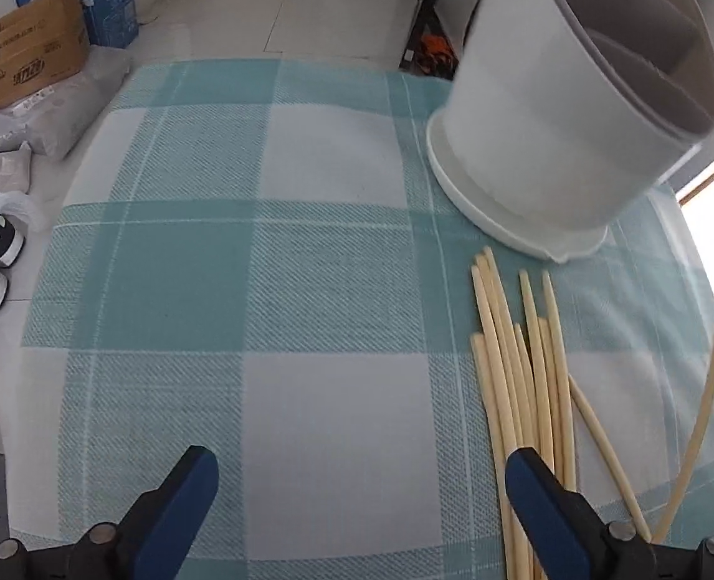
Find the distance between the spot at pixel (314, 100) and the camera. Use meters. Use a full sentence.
From the viewpoint of this photo, the spot at pixel (314, 100) is 0.205 m away.
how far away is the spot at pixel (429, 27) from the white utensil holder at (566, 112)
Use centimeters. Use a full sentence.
The vector from the white utensil holder at (566, 112) to the spot at pixel (429, 27) has a length of 127.7 cm.
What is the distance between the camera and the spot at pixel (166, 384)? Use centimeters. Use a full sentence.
Looking through the camera, the spot at pixel (166, 384) is about 12.2 cm away.
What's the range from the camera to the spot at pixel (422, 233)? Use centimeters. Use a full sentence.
The spot at pixel (422, 233) has a depth from the camera of 17.4 cm.
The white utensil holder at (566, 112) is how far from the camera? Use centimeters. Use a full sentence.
The estimated depth of the white utensil holder at (566, 112) from the camera is 10.8 cm.
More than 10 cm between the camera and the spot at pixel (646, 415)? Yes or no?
Yes.
